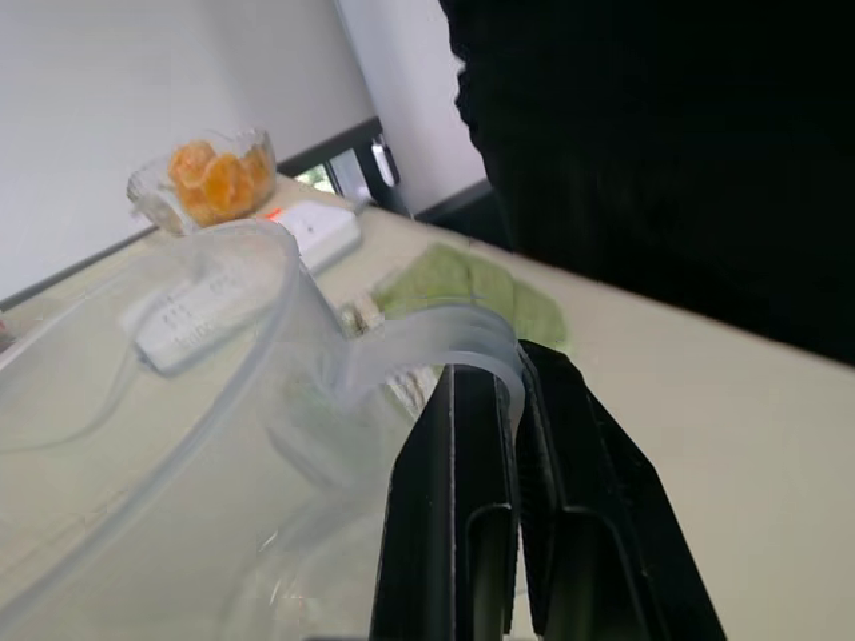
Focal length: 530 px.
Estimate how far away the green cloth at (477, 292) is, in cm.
32.7
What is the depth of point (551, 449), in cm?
6.5
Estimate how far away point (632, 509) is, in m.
0.060
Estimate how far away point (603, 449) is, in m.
0.066
